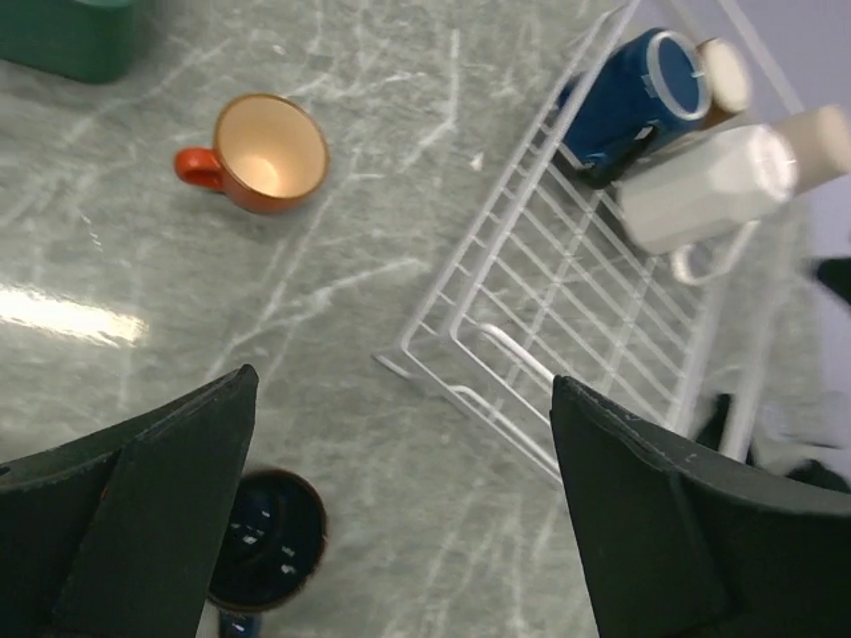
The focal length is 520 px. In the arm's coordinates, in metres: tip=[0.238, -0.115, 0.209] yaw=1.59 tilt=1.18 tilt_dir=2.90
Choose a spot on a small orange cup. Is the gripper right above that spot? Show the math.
Small orange cup: at (267, 160)
Going straight down, the gripper lands at: (238, 410)
Gap right in the image ≈ -0.010 m, after correcting for the viewing angle (in raw pixels, the point is right of the landing spot)
Gap up in the image ≈ 0.136 m
Image right, in the arm's axes = (cos(yaw), sin(yaw)) = (cos(1.59), sin(1.59)) = (-0.019, 1.000)
Image up, in the arm's axes = (-sin(yaw), cos(yaw)) = (-1.000, -0.019)
Move = gap right × image right + gap up × image up = -0.010 × (-0.019, 1.000) + 0.136 × (-1.000, -0.019) = (-0.136, -0.013) m
Goal = tip + move = (0.238, -0.115) + (-0.136, -0.013) = (0.102, -0.128) m
Length of the move = √((-0.136)² + (-0.013)²) = 0.137 m
Lined up (within 0.02 m)? 0.137 ≥ 0.02, so no
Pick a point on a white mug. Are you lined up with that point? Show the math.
White mug: at (734, 178)
Going straight down, the gripper lands at: (238, 410)
Gap right in the image ≈ 0.307 m
Gap up in the image ≈ 0.179 m
Image right, in the arm's axes = (cos(yaw), sin(yaw)) = (cos(1.59), sin(1.59)) = (-0.019, 1.000)
Image up, in the arm's axes = (-sin(yaw), cos(yaw)) = (-1.000, -0.019)
Move = gap right × image right + gap up × image up = 0.307 × (-0.019, 1.000) + 0.179 × (-1.000, -0.019) = (-0.185, 0.304) m
Goal = tip + move = (0.238, -0.115) + (-0.185, 0.304) = (0.053, 0.189) m
Length of the move = √((-0.185)² + 0.304²) = 0.356 m
Lined up (within 0.02 m)? 0.356 ≥ 0.02, so no
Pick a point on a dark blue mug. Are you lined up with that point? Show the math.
Dark blue mug: at (648, 96)
Going straight down, the gripper lands at: (238, 410)
Gap right in the image ≈ 0.235 m
Gap up in the image ≈ 0.231 m
Image right, in the arm's axes = (cos(yaw), sin(yaw)) = (cos(1.59), sin(1.59)) = (-0.019, 1.000)
Image up, in the arm's axes = (-sin(yaw), cos(yaw)) = (-1.000, -0.019)
Move = gap right × image right + gap up × image up = 0.235 × (-0.019, 1.000) + 0.231 × (-1.000, -0.019) = (-0.235, 0.231) m
Goal = tip + move = (0.238, -0.115) + (-0.235, 0.231) = (0.003, 0.116) m
Length of the move = √((-0.235)² + 0.231²) = 0.330 m
Lined up (within 0.02 m)? 0.330 ≥ 0.02, so no
